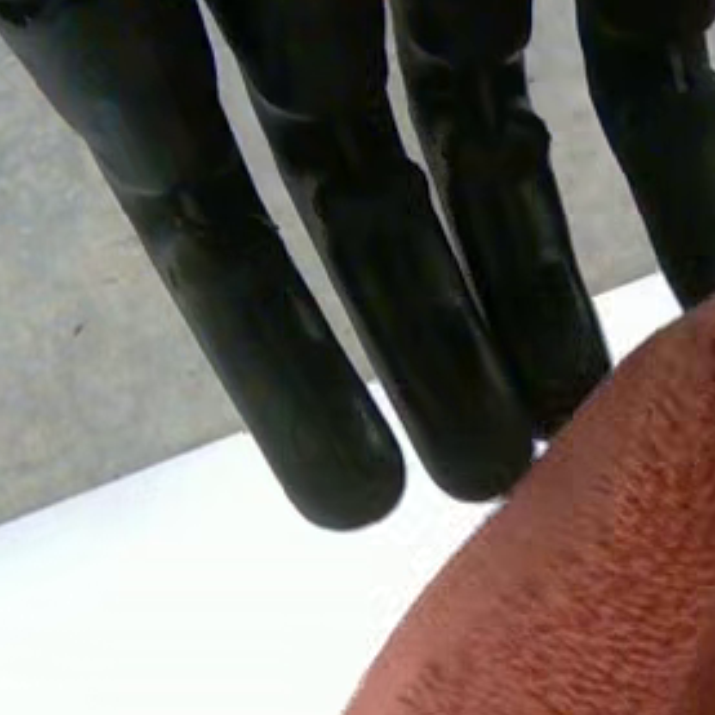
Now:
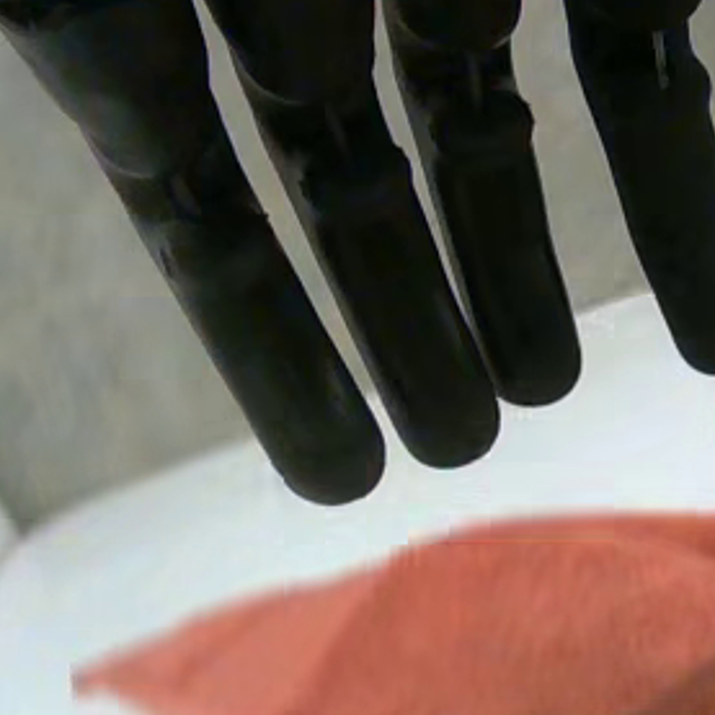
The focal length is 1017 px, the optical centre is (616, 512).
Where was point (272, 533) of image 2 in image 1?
out of view
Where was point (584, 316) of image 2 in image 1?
hidden
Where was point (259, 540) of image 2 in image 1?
out of view
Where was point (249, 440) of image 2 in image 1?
out of view
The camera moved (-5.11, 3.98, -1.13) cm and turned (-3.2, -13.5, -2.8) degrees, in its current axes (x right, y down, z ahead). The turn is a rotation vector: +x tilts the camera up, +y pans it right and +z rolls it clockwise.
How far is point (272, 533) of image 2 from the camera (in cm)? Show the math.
Same point in image 1: out of view, so can't triangulate
Estimated depth ~ 54.4 cm
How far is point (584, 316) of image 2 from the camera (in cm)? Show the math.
Same point in image 1: hidden, so can't triangulate
Estimated depth ~ 73.9 cm
